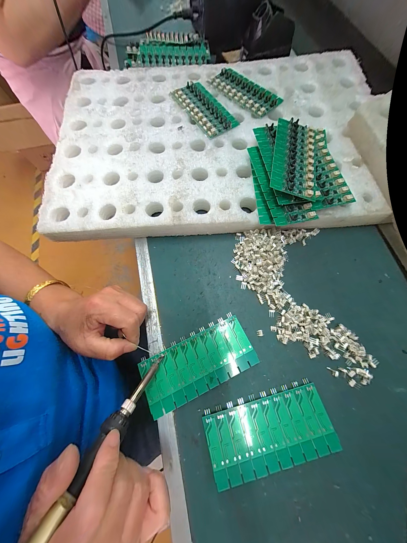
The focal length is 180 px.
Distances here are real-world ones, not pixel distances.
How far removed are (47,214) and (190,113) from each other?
0.288 metres

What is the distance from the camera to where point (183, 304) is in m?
0.253

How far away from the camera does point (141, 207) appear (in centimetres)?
26.3

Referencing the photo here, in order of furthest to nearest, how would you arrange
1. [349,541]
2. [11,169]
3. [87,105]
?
[11,169]
[87,105]
[349,541]

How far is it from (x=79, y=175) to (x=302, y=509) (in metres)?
0.513

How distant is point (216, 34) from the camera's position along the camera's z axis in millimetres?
414

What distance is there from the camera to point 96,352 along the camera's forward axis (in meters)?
0.191

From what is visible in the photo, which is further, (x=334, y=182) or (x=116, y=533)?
(x=334, y=182)

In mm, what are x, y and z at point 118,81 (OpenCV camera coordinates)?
(-165, -371, 345)

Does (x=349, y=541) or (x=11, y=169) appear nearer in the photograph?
(x=349, y=541)

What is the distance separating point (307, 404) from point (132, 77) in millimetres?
614

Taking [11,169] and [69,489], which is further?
[11,169]

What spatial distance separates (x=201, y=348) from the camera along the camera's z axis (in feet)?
0.746

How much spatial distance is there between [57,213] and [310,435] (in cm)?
43.5

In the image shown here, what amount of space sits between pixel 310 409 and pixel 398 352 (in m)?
0.141

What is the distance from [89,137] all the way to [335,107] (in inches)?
16.96

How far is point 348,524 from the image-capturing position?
0.597 feet

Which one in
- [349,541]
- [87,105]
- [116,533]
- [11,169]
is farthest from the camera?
[11,169]

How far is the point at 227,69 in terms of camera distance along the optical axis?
1.143ft

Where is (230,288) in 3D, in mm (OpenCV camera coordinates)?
(40, 26, 258)

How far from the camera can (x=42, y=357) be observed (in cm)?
19.1

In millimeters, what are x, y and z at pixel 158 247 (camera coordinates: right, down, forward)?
(-72, -38, 281)

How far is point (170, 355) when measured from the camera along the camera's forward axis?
0.740 feet
